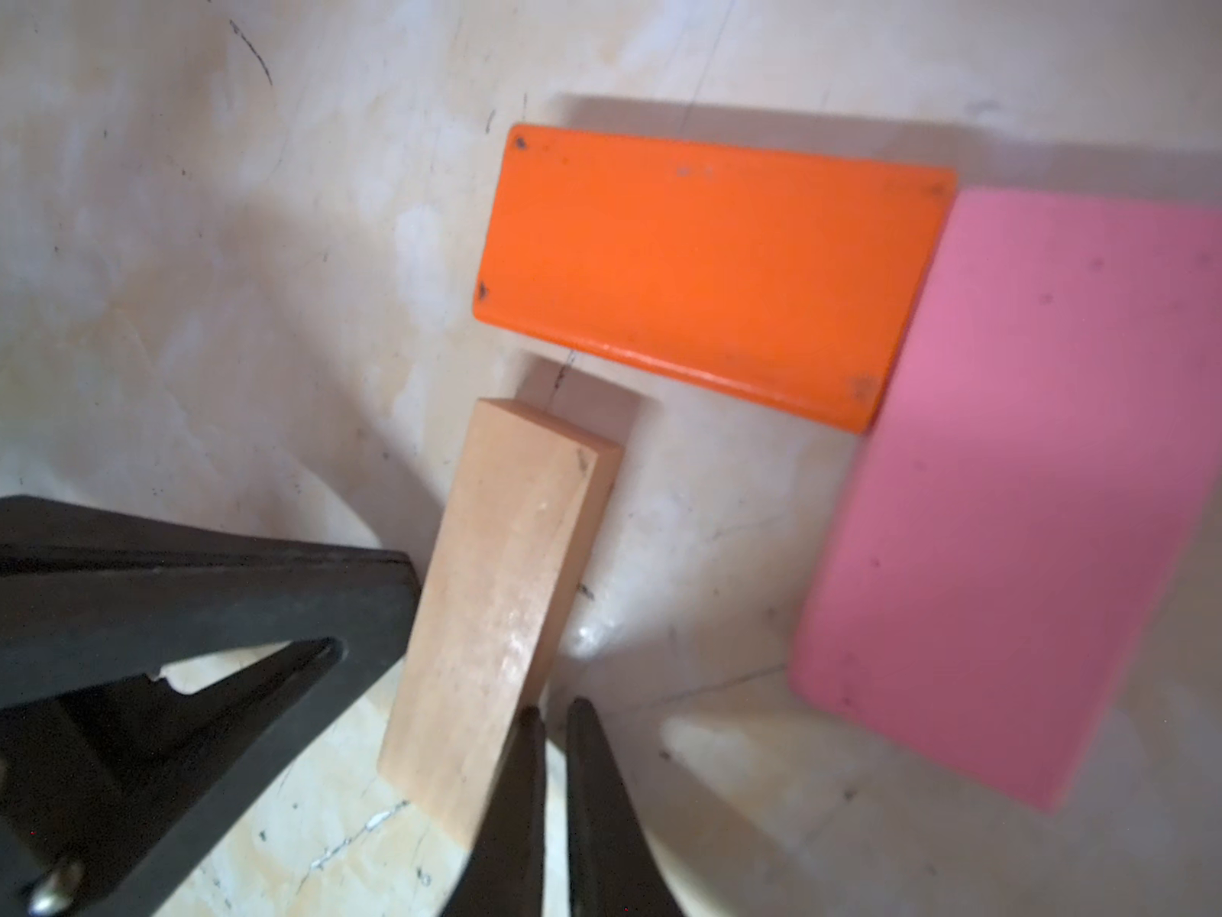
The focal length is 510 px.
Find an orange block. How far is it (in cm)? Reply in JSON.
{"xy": [733, 269], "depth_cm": 6.6}
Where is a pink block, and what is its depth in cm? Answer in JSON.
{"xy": [1089, 345], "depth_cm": 5.2}
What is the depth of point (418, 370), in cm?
10.9
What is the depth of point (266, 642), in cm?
8.8
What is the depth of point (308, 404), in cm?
12.5
